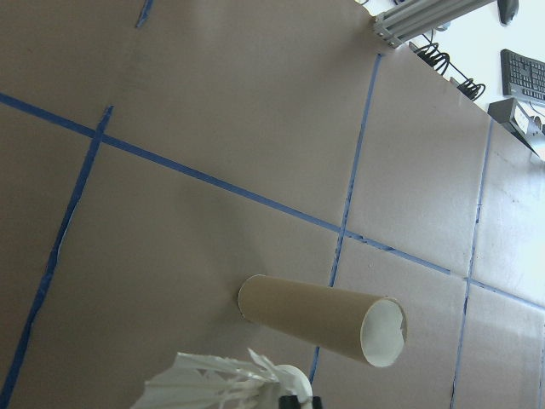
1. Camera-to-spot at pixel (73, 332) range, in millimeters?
438 mm
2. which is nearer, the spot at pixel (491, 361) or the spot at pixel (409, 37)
the spot at pixel (409, 37)
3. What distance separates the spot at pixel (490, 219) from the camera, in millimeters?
914 mm
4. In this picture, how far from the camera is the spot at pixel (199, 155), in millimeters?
529 mm
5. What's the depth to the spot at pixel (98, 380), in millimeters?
449 mm
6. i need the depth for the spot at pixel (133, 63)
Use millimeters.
485 mm
